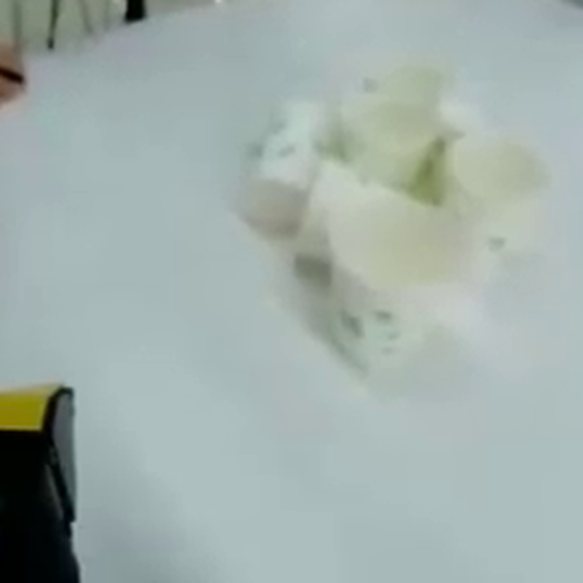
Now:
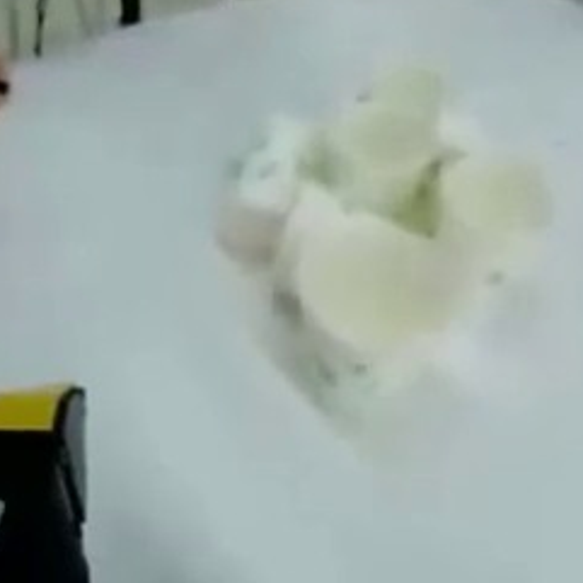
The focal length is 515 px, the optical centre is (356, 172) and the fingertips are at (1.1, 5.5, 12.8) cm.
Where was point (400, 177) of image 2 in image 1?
[408, 154]
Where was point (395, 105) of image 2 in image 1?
[398, 95]
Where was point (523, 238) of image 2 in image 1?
[521, 206]
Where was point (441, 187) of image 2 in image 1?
[445, 162]
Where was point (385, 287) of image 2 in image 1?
[404, 243]
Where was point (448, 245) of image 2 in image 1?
[453, 212]
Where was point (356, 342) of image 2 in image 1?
[381, 291]
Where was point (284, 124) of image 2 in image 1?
[300, 108]
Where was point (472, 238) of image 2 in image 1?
[476, 206]
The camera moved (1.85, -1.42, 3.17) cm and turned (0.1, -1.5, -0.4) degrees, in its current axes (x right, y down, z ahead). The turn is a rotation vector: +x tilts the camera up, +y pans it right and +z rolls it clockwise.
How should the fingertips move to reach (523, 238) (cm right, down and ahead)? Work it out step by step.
In image 1: (521, 206)
Lens distortion: small
Without the rotation = (521, 206) rotated by (-0.1, 1.5, 0.4) degrees = (536, 208)
Disparity in y = 208 - 238 = -30 px
Pixels from centre = 208 - 172 = 36 px
Depth = (focal length * move down - pixels from centre * move ahead) / disparity = (515 * (-1.42) - 36 * 3.17) / (-30) = (-731.3 - 114.12) / (-30) = -845.42 / (-30) = 28.2 cm
Right of the camera: about 9.6 cm
Down from the camera: about 3.8 cm
Offset = (right, down, depth) - fingertips = (9.6, 3.8, 28.2) - (1.1, 5.5, 12.8) = (8.5, -1.7, 15.4) cm
Between the fingers? no
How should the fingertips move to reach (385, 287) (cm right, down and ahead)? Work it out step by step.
In image 1: (404, 243)
Lens distortion: small
Without the rotation = (404, 243) rotated by (-0.1, 1.5, 0.4) degrees = (417, 244)
Disparity in y = 244 - 287 = -43 px
Pixels from centre = 244 - 172 = 72 px
Depth = (focal length * move down - pixels from centre * move ahead) / disparity = (515 * (-1.42) - 72 * 3.17) / (-43) = (-731.3 - 228.24) / (-43) = -959.54 / (-43) = 22.3 cm
Right of the camera = (x - centre x) * depth / focal length = (385 - 356) * 22.3 / 515 = 1.3 cm
Down from the camera = (y - centre y) * depth / focal length = (287 - 172) * 22.3 / 515 = 5.0 cm
Offset = (right, down, depth) - fingertips = (1.3, 5.0, 22.3) - (1.1, 5.5, 12.8) = (0.2, -0.5, 9.5) cm
Between the fingers? no
